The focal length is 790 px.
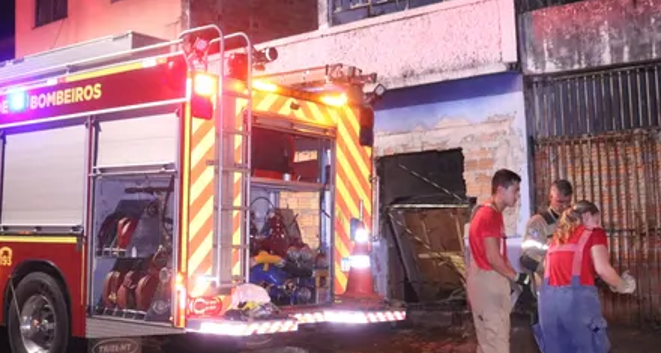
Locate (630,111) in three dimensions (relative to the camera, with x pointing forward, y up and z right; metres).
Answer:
(10.71, 0.86, 3.97)

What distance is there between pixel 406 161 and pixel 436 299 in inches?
90.2

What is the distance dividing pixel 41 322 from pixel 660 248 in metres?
7.51

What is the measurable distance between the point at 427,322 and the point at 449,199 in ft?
6.71

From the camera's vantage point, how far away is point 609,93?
35.8 ft

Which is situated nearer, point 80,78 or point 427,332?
point 80,78

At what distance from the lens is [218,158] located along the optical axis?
6665 millimetres

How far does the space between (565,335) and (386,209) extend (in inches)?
303

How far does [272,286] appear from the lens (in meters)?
7.54

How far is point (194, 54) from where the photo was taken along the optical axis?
21.8 feet

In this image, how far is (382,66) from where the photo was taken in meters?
12.9

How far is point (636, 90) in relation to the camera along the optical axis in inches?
422

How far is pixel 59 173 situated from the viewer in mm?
7734

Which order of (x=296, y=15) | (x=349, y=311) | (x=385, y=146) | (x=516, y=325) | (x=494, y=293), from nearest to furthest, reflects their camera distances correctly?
(x=494, y=293) → (x=349, y=311) → (x=516, y=325) → (x=385, y=146) → (x=296, y=15)

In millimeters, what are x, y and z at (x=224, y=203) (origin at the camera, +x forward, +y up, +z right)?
(6716, -231, -907)

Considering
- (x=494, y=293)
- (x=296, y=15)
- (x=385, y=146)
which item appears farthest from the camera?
(x=296, y=15)

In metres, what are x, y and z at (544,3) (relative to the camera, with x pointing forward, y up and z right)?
(12.08, 2.61, 3.22)

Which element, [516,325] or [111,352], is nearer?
[111,352]

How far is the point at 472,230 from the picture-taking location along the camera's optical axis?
620 centimetres

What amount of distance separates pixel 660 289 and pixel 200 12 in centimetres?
1076

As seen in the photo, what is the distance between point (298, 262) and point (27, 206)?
2.85 m

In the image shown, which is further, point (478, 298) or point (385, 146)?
point (385, 146)

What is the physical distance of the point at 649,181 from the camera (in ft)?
34.1
